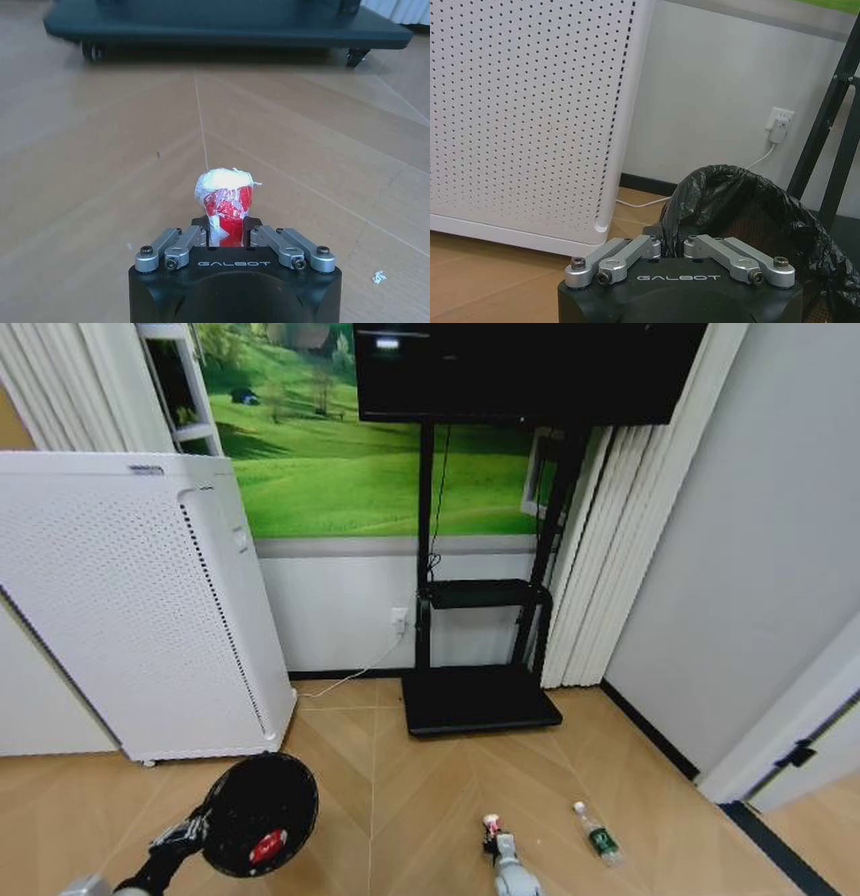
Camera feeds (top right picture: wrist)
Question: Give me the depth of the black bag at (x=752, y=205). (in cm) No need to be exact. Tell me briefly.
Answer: The depth of the black bag at (x=752, y=205) is 30 cm.

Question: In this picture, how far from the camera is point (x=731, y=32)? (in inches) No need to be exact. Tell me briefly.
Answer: The distance between the lens and point (x=731, y=32) is 39 in.

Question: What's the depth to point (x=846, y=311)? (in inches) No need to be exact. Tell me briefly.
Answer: Measured from the camera, point (x=846, y=311) is 10 in away.

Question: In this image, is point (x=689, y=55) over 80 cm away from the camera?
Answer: yep

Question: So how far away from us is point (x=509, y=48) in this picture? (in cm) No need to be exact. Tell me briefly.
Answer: Point (x=509, y=48) sits 55 cm from the camera.

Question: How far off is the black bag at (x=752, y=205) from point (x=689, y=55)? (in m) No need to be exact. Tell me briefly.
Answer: The 3D distance between point (x=689, y=55) and the black bag at (x=752, y=205) comes to 0.83 m.

